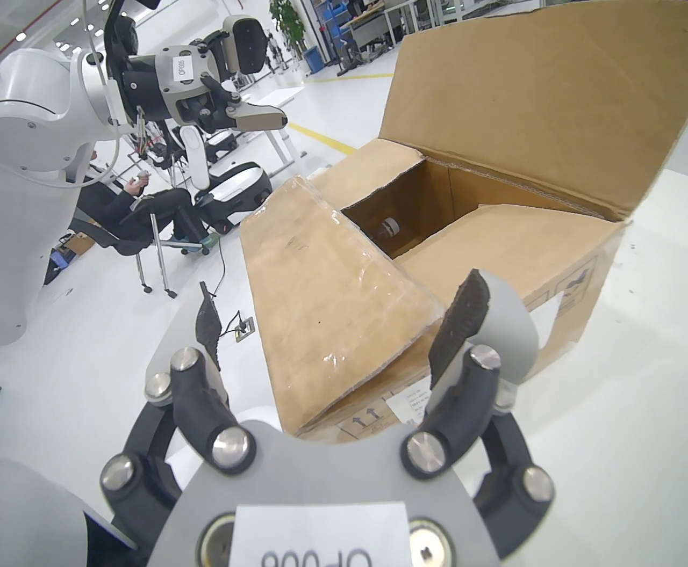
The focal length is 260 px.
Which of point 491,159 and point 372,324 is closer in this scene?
point 372,324

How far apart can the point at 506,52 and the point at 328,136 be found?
2.859m

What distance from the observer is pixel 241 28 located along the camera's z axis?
10.13 inches

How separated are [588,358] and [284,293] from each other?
0.954 feet

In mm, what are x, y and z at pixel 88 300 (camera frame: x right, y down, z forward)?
(-2602, 285, 2627)

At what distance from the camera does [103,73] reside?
204 millimetres

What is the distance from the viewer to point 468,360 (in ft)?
0.242

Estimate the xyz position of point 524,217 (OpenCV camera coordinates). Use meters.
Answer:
(0.127, -0.038, 0.165)

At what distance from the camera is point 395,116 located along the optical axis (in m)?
0.343

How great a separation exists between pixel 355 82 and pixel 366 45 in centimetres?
113.2

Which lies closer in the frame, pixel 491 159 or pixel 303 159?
pixel 491 159

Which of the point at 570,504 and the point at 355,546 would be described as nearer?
the point at 355,546

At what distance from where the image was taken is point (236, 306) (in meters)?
1.568

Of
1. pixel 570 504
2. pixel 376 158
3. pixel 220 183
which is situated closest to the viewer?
pixel 570 504

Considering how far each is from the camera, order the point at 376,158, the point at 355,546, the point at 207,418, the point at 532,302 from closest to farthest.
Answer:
the point at 355,546 < the point at 207,418 < the point at 532,302 < the point at 376,158

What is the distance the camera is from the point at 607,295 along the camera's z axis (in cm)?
24.9

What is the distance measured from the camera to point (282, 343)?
182 millimetres

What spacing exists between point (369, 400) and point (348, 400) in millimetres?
12

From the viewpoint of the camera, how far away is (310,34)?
4819 millimetres

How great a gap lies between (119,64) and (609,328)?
52.3 centimetres

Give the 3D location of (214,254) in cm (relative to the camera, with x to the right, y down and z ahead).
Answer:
(-99.9, -15.5, 213.6)

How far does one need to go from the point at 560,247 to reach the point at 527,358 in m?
0.106

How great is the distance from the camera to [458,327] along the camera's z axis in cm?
8.8
